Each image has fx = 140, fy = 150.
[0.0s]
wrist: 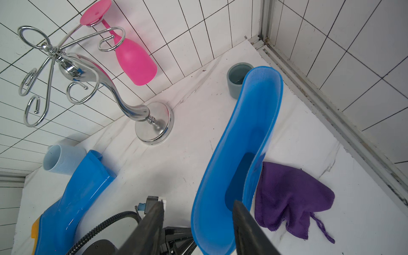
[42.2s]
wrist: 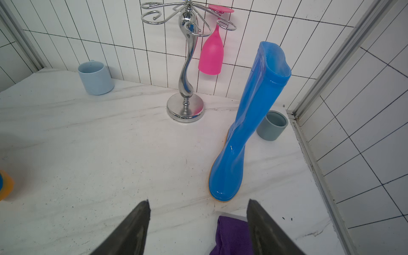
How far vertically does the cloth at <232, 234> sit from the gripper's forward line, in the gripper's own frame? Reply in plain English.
Estimate: 21.9 centimetres down.
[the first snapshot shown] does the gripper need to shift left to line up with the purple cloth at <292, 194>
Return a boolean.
false
